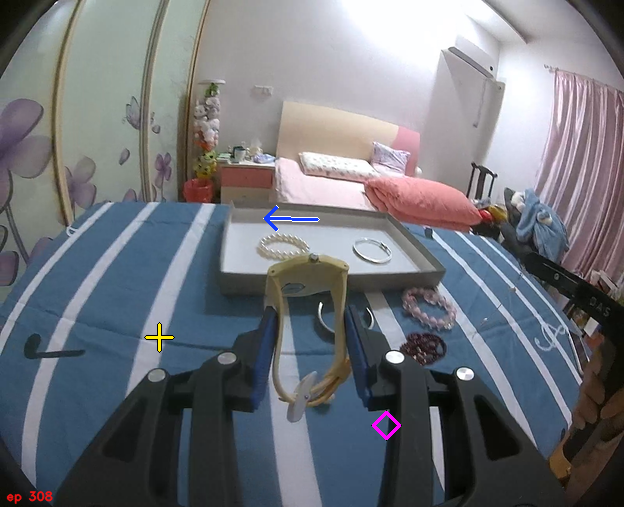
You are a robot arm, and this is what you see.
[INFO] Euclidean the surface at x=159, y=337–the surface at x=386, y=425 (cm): 23
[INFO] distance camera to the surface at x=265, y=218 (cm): 42
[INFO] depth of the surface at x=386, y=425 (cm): 16
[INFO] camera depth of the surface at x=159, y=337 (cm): 19
